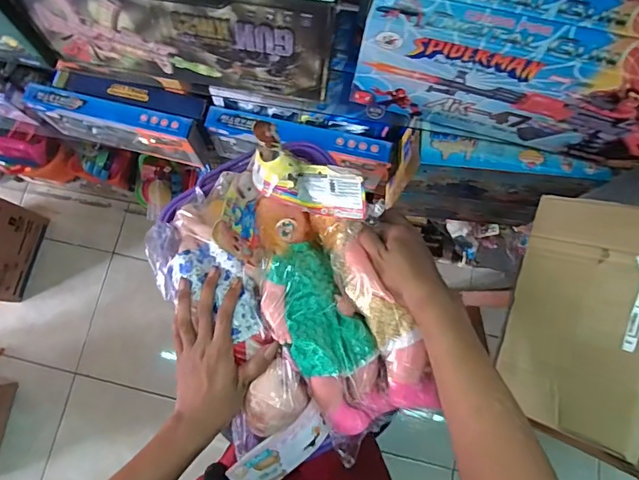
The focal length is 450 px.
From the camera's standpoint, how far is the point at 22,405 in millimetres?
1345

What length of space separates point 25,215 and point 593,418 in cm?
149.5

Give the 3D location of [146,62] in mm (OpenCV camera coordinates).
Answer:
(-264, -271, 633)

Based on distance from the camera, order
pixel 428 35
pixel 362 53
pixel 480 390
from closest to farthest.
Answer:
pixel 480 390 → pixel 428 35 → pixel 362 53

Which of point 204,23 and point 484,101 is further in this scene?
point 484,101

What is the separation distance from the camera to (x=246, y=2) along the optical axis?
502 mm

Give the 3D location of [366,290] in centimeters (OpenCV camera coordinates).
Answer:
(5.0, 5.5, 53.4)

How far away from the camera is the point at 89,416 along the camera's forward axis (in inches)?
53.35

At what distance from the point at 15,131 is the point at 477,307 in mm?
1287

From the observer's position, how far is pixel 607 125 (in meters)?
0.60

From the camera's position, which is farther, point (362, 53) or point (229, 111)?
point (229, 111)

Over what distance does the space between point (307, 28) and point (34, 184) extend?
139.5 centimetres

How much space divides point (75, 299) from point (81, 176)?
411mm

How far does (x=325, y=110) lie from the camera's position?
799 mm

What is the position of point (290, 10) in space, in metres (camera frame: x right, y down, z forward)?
(-0.036, -0.271, 0.504)

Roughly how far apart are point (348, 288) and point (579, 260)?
25.5 centimetres

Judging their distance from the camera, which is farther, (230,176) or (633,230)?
(230,176)

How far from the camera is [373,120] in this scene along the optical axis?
2.643 feet

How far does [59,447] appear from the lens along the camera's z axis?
134.3 centimetres

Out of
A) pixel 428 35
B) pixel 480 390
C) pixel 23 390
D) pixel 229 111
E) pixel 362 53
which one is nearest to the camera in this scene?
pixel 480 390

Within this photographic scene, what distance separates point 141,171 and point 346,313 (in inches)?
34.81

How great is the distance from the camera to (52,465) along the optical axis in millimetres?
1321

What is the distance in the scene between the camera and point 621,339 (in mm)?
501
